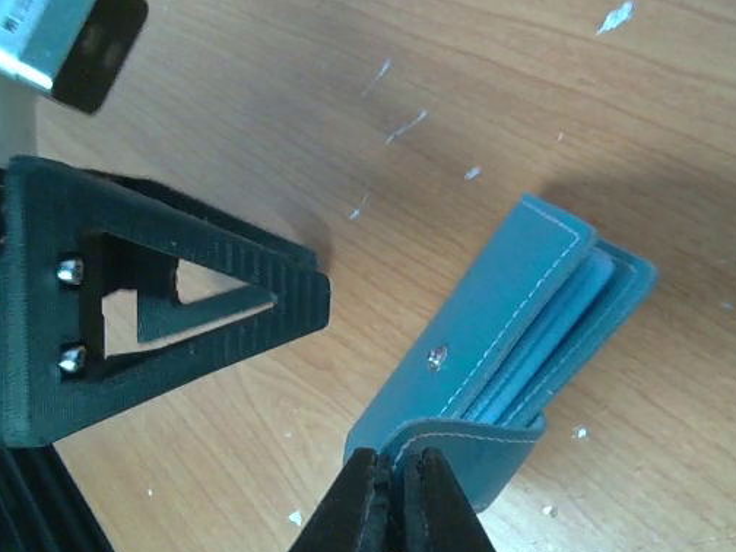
Prompt: the spot at pixel (319, 427) further from lens than the spot at pixel (40, 481)
Options: No | Yes
Response: No

Prompt: the spot at pixel (395, 240) further from lens than the spot at pixel (592, 511)
Options: Yes | No
Response: Yes

Prompt: What's the range from the camera to the spot at pixel (403, 29)?
Options: 9 inches | 15 inches
Response: 9 inches

